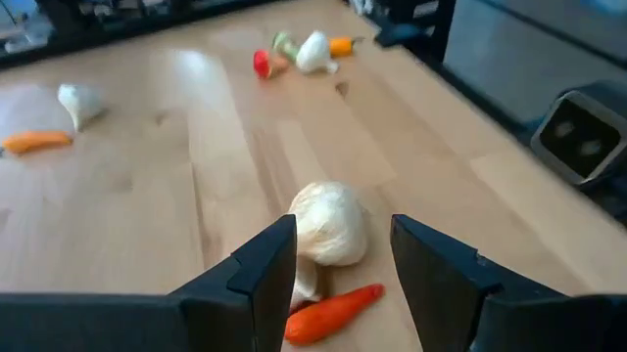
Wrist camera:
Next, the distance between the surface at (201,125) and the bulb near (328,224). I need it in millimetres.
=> 187 millimeters
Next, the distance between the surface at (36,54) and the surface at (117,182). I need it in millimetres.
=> 316 millimeters
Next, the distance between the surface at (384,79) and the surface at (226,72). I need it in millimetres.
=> 170 millimeters
